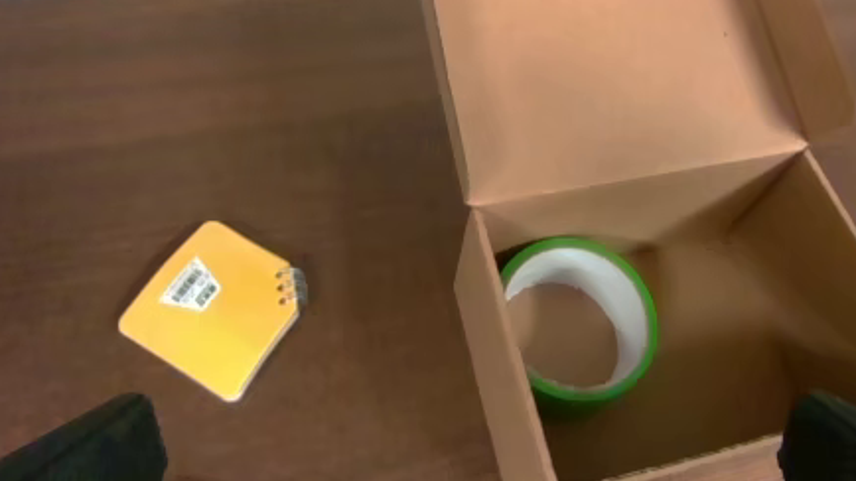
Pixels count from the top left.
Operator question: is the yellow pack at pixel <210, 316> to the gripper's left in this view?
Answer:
Yes.
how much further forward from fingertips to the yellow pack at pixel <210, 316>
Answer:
About 21.8 cm along the axis.
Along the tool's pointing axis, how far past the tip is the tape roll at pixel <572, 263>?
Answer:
The tape roll at pixel <572, 263>: 24.7 cm.
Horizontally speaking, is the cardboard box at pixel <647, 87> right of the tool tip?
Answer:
Yes.
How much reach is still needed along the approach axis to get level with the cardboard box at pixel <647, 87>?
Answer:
26.2 cm along the approach axis.
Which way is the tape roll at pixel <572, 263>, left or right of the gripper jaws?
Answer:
I'm going with right.
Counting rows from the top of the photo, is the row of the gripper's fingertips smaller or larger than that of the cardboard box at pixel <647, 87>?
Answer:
The row number is larger for the gripper's fingertips.
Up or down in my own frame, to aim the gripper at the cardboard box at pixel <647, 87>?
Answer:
Move the gripper down.
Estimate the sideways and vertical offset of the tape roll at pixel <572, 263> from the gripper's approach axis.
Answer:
The gripper should go 5.4 cm right and 12.5 cm down.
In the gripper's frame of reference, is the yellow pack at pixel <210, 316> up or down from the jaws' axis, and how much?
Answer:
Shift 14.2 cm down.
